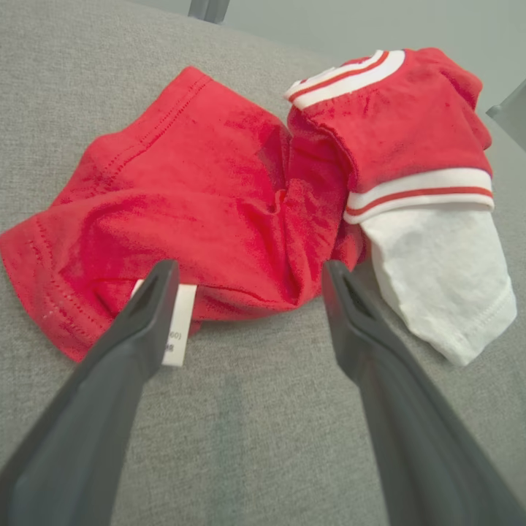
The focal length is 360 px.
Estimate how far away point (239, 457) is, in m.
0.146
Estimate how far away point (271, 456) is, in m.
0.151
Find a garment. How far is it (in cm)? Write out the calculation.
Location: (231, 223)
Edges: (25, 221), (491, 205)
Span in pixels = √((491 - 25)² + (221 - 205)²) = 466 px
Real span ≈ 23.0 cm
Distance = focal length · real span / span in pixels = 360 · 23.0 / 466 = 17.8 cm
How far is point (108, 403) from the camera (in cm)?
6.5
